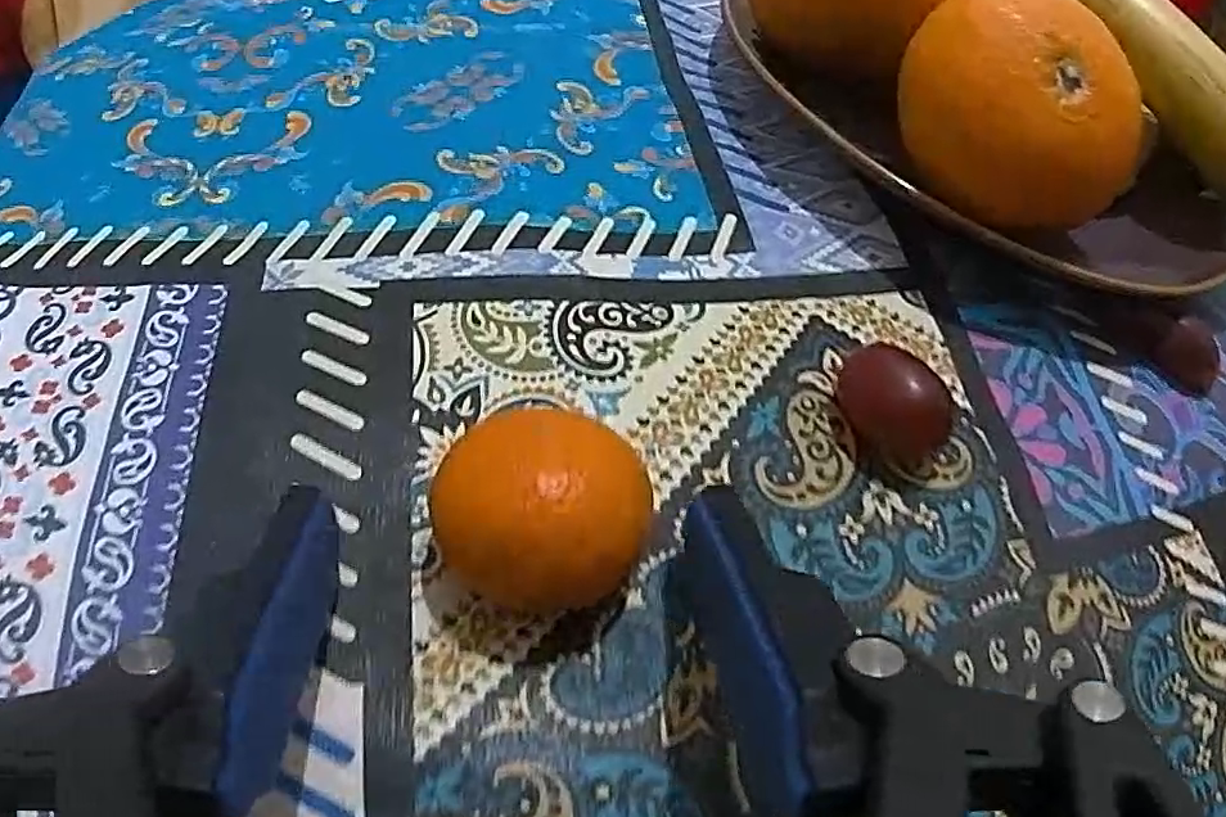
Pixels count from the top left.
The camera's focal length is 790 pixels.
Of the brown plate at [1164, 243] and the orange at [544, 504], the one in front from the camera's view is the orange.
